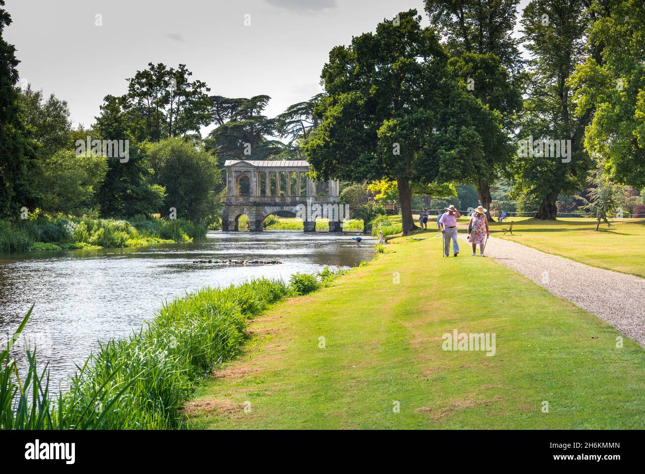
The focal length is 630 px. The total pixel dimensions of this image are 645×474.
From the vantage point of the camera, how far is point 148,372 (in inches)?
398

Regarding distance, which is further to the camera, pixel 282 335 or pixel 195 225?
pixel 195 225

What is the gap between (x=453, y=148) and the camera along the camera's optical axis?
4903cm

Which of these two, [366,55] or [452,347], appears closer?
[452,347]

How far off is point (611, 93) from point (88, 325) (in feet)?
140

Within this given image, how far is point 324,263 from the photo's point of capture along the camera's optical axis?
35.1 metres

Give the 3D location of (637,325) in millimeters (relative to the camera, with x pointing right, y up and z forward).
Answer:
(5925, -1655, 11906)

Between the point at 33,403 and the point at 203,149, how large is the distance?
68.6 metres

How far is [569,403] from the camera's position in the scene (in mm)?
7898

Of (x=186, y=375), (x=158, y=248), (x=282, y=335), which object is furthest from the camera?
(x=158, y=248)

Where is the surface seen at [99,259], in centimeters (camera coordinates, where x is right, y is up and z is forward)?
(-1322, -131, 3756)

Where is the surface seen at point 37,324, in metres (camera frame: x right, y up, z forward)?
(-7.58, -2.33, 16.84)

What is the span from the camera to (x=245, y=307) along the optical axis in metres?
18.6

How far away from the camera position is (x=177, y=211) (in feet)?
224

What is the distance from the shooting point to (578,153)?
61.2 metres

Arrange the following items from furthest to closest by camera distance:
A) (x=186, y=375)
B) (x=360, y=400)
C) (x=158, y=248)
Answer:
(x=158, y=248) > (x=186, y=375) > (x=360, y=400)

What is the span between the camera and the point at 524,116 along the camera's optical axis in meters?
64.9

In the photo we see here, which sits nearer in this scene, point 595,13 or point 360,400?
point 360,400

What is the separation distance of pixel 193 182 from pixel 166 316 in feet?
177

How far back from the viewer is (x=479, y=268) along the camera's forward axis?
22188 millimetres

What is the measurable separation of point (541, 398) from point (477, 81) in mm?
53509

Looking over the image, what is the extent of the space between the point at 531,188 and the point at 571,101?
1088cm

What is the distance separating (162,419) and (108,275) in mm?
21114
